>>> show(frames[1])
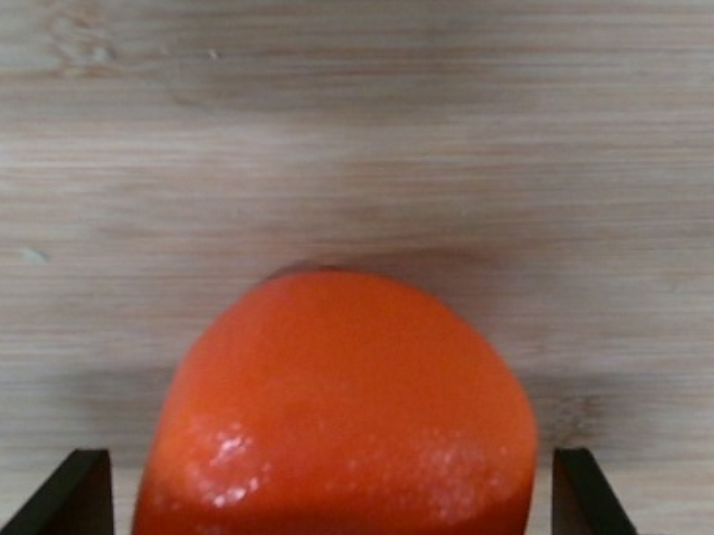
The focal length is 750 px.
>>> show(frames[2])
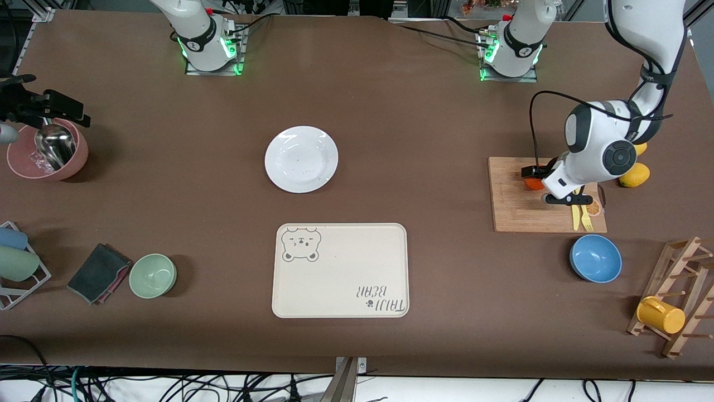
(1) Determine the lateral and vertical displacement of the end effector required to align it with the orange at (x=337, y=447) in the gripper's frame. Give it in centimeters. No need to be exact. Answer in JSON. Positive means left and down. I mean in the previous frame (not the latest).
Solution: {"left_cm": 0, "down_cm": -3}
